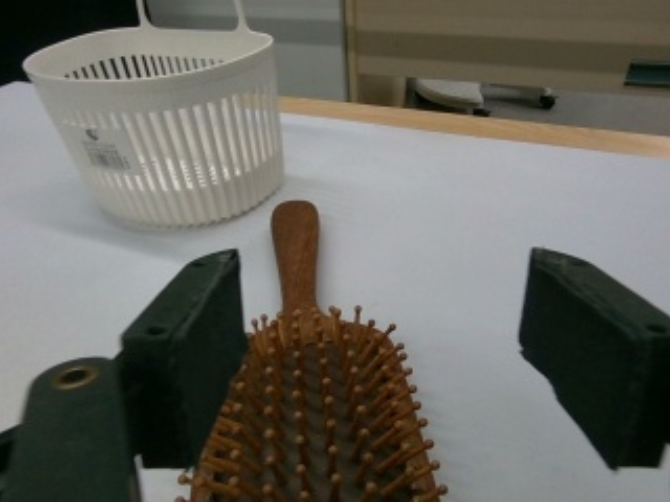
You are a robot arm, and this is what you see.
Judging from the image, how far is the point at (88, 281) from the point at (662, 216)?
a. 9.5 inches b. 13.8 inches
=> b
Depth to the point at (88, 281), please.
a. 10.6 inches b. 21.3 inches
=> a
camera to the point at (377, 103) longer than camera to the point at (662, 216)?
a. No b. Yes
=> b
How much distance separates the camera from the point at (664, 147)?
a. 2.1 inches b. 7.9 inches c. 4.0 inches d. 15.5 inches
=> d
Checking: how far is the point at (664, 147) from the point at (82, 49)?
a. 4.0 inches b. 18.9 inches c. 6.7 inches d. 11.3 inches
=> b
